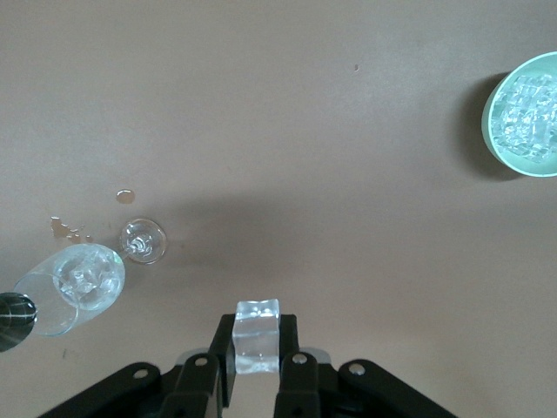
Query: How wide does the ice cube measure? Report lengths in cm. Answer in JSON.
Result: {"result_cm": 2}
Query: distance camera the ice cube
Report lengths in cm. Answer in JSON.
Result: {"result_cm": 14}
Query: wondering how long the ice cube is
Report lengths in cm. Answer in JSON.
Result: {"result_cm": 3}
